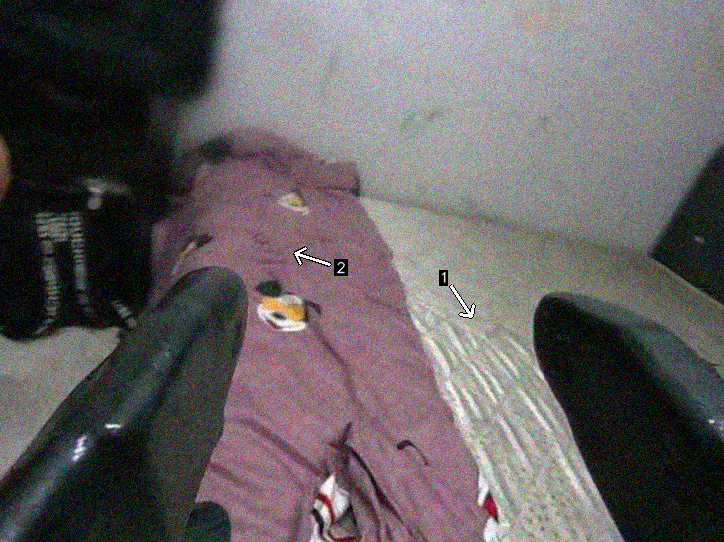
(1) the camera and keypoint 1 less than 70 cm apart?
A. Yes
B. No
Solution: B
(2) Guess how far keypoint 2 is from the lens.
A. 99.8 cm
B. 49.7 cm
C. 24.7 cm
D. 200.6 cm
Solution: A
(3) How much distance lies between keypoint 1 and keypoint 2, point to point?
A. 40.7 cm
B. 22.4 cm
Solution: A
